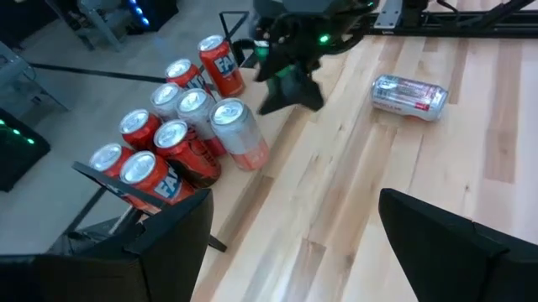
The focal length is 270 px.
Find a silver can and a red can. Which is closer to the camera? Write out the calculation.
Silver can: pixel (404, 96), depth ≈ 48.4 cm
Red can: pixel (217, 59), depth ≈ 53.5 cm
Comparison: 48.4 < 53.5
Closer: silver can
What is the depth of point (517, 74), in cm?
51.1
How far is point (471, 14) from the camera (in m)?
0.611
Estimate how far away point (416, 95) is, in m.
0.474
